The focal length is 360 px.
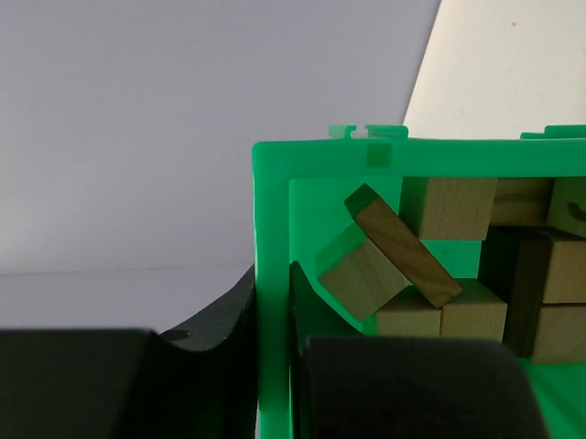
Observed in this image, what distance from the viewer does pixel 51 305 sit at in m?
0.697

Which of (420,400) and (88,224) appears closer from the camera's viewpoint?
(420,400)

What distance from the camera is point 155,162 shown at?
55.9 cm

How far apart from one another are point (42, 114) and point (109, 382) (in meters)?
0.566

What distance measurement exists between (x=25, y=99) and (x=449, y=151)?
0.546 meters

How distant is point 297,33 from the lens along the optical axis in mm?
425

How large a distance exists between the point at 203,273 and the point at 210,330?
71.3 cm

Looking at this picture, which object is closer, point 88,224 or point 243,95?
point 243,95

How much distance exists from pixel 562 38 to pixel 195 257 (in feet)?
2.209

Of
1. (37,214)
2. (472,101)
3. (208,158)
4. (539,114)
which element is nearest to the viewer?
(539,114)

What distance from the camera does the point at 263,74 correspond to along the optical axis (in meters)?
0.461

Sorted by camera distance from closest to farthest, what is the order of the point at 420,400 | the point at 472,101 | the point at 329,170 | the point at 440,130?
1. the point at 420,400
2. the point at 329,170
3. the point at 472,101
4. the point at 440,130

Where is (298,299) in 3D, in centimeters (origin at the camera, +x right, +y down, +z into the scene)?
(0.2, 2.1, 9.7)

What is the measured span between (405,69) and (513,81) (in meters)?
0.186

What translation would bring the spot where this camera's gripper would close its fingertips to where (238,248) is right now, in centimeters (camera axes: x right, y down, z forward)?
(-10.4, 3.7, 59.4)

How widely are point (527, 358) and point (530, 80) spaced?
220 mm

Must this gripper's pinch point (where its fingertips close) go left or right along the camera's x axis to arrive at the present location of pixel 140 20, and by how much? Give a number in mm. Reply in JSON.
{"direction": "left", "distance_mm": 166}

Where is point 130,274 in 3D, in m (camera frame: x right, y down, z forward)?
(-0.339, 0.112, 0.750)

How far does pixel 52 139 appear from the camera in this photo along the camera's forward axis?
503 millimetres

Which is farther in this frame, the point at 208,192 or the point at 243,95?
the point at 208,192

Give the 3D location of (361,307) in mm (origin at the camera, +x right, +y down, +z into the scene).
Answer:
(32, 40, 167)

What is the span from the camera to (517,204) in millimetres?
177

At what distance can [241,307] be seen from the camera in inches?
3.58

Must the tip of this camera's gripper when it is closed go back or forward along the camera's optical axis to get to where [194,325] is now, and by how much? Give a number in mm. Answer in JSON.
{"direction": "back", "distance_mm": 69}

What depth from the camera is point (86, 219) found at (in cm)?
63.5

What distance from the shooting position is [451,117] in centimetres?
40.4

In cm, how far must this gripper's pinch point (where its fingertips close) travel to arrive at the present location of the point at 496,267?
11.4
